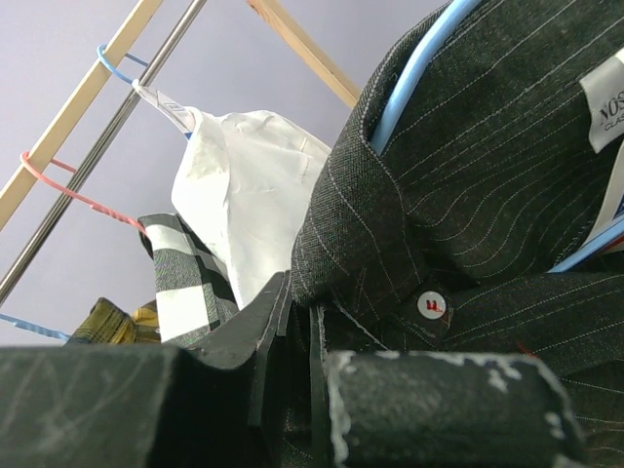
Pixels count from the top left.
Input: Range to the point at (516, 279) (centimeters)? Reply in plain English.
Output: Relative to the camera, the point at (516, 279) sits at a depth of 16 centimeters.
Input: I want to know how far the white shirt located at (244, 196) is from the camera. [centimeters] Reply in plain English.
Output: Judging by eye, the white shirt located at (244, 196) is 32 centimeters from the camera.
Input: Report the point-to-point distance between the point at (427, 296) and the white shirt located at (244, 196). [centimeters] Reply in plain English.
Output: Measured point to point, the point at (427, 296) and the white shirt located at (244, 196) are 21 centimeters apart.
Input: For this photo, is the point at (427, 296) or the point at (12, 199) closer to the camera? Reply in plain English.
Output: Between the point at (427, 296) and the point at (12, 199), the one more in the foreground is the point at (427, 296).
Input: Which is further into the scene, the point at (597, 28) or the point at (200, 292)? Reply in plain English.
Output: Of the point at (597, 28) and the point at (200, 292), the one farther from the camera is the point at (200, 292).
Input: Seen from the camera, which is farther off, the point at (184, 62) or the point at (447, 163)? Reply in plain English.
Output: In this photo, of the point at (184, 62) and the point at (447, 163), the more distant one is the point at (184, 62).
